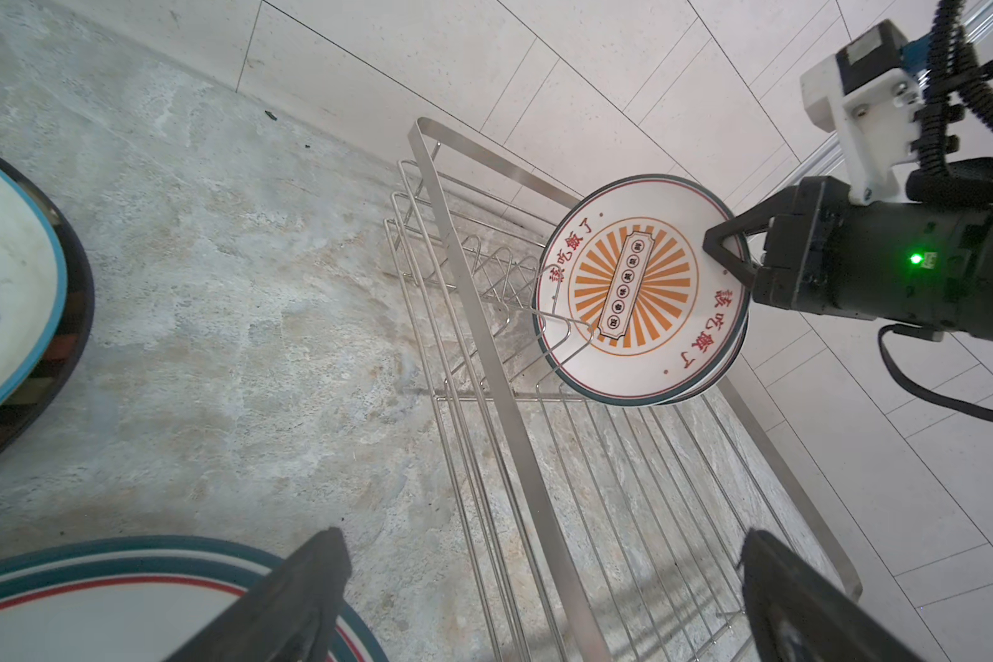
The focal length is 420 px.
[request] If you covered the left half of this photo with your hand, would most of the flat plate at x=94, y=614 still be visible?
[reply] no
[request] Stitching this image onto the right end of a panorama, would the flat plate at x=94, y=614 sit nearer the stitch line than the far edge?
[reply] yes
